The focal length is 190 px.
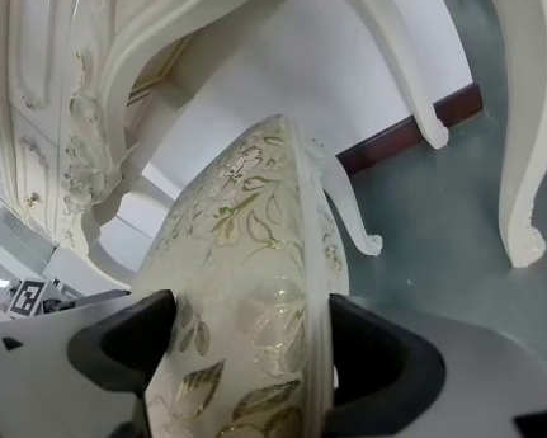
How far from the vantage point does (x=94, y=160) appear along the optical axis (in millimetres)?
147

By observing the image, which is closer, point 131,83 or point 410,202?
point 131,83

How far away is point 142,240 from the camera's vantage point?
44.76 inches

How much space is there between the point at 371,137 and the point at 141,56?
0.584m

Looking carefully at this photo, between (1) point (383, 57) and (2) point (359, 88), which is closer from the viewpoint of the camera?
(1) point (383, 57)

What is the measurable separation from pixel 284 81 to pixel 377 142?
319 millimetres

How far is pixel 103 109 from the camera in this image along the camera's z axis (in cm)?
10.7

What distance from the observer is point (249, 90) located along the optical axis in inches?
17.62

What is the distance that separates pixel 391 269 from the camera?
392 mm

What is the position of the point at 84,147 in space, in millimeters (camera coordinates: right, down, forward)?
(-195, -71, 135)

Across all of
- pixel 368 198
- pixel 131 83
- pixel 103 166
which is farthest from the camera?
pixel 368 198

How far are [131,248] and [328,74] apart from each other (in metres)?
1.474

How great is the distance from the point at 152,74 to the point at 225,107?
226 millimetres

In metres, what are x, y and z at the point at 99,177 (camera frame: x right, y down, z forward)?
(-0.203, -0.046, 0.168)

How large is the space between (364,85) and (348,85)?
0.043 m

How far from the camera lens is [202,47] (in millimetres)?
345

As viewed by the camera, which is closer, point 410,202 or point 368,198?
point 410,202

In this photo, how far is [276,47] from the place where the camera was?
1.164 ft

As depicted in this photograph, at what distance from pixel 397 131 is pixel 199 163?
66.9cm

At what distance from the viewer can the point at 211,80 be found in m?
0.419

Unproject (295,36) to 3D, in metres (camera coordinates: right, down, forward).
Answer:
(0.061, -0.415, 0.331)

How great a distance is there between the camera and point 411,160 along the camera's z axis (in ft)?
1.567

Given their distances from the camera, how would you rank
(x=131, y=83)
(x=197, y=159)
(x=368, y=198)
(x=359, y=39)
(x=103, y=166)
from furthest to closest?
(x=197, y=159)
(x=368, y=198)
(x=359, y=39)
(x=103, y=166)
(x=131, y=83)
